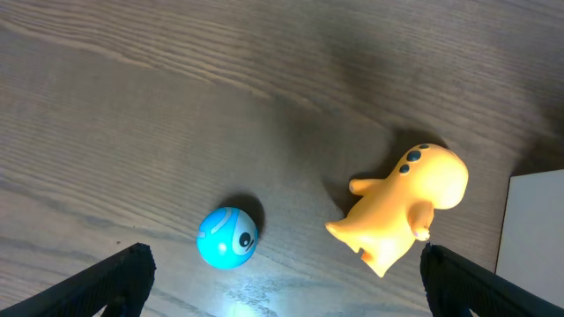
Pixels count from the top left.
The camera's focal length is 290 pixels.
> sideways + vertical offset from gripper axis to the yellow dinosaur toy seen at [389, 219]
You'd move 0.094m right and 0.089m down.
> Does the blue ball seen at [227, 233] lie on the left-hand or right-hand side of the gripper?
Left, as far as I can tell.
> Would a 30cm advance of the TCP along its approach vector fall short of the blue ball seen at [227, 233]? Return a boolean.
false
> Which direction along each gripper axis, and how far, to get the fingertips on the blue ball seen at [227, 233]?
Shift 0.051m left, 0.104m down and 0.133m forward.
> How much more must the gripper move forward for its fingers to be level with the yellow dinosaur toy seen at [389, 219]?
0.135m ahead.
